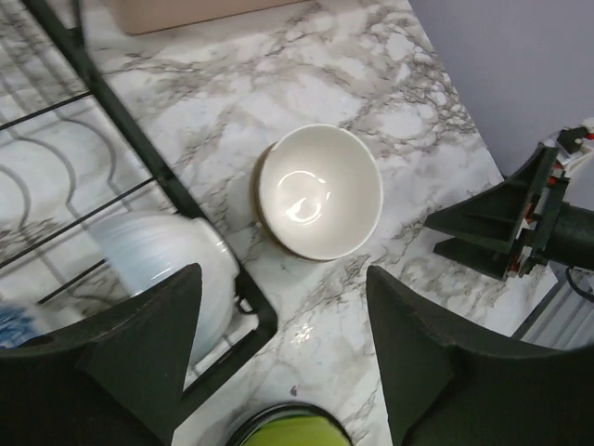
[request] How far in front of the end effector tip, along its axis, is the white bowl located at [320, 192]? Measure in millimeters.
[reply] around 179 millimeters
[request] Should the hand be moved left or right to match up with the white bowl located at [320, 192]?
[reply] right
